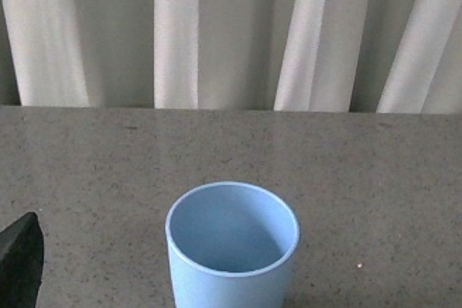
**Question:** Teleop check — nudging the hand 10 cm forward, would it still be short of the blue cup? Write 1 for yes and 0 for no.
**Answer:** 1

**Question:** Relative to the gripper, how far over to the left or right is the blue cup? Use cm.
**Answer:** left by 0.1

